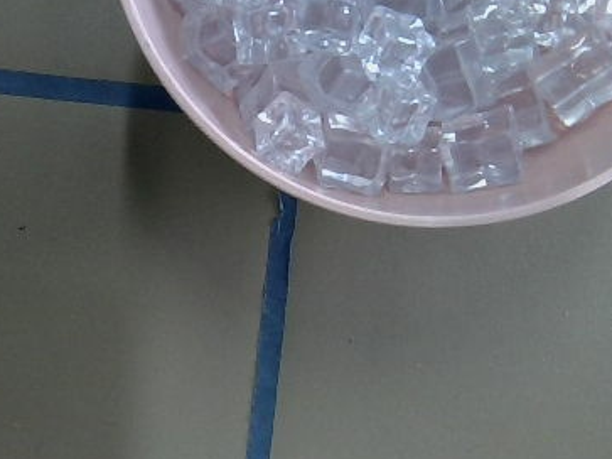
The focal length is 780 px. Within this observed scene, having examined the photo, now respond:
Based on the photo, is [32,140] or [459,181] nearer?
[459,181]

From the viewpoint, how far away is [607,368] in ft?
1.142

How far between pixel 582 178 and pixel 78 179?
7.67 inches

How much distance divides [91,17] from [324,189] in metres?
0.139

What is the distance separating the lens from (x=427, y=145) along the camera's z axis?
0.928ft

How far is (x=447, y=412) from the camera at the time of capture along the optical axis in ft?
1.115

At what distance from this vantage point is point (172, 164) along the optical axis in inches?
12.95

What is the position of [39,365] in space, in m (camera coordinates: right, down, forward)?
(-0.114, 0.058, 0.321)

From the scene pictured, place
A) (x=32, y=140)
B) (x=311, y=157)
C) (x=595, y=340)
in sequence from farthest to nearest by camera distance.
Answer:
(x=595, y=340), (x=32, y=140), (x=311, y=157)

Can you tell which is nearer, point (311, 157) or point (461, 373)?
point (311, 157)

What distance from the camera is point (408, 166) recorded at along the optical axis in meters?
0.282

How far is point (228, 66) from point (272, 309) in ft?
0.354

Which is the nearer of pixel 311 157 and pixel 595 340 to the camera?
pixel 311 157

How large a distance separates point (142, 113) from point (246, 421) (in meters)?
0.138

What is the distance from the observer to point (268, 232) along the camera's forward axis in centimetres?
33.3

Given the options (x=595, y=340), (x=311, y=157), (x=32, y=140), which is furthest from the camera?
(x=595, y=340)

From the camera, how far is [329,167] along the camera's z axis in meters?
0.276

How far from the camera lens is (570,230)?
34.7 centimetres

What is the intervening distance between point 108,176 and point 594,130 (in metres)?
0.186

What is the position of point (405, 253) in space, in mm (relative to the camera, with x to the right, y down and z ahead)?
(42, 11, 339)

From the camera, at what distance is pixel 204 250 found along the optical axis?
1.082 feet

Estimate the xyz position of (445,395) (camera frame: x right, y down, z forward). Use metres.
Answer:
(0.060, 0.072, 0.340)

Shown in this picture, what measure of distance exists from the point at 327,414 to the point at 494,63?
6.15 inches
